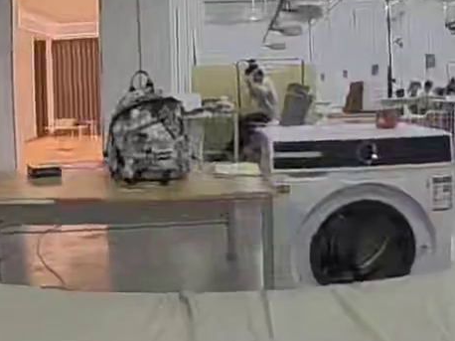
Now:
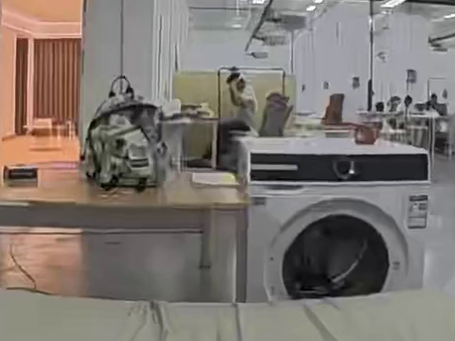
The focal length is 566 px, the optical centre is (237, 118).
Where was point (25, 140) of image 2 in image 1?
[47, 141]
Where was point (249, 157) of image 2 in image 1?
[272, 146]
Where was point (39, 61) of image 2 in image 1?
[57, 62]
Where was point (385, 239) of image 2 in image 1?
[411, 222]
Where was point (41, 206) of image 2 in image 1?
[66, 203]
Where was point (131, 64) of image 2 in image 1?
[150, 59]
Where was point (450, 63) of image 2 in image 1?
out of view
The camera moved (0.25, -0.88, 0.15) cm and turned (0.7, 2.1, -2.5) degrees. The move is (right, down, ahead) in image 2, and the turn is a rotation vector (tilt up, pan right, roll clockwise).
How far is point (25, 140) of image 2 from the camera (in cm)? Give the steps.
Match in image 1: (47, 141)
Lens distortion: too large to triangulate
Estimated depth: about 671.8 cm
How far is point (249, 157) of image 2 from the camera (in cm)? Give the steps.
Match in image 1: (272, 146)
Lens distortion: small
Without the rotation = (272, 146) rotated by (-0.7, -2.1, 2.5) degrees = (250, 154)
Shift in y = 154 - 157 = -3 px, too small to triangulate
Estimated depth: about 170.6 cm
